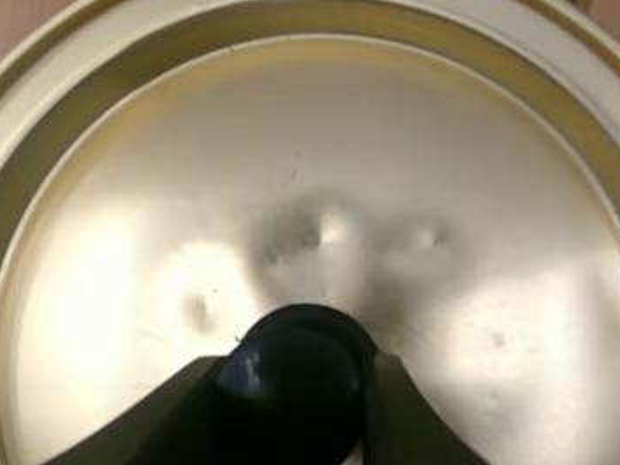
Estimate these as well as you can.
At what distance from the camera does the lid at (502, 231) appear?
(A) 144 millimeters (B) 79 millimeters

A

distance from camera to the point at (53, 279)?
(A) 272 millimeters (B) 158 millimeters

B

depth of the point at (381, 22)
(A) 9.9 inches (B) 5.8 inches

B

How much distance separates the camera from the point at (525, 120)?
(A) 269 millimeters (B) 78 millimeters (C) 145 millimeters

C

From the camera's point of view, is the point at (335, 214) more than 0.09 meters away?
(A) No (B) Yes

B

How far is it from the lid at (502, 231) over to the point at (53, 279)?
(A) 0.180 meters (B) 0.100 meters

B

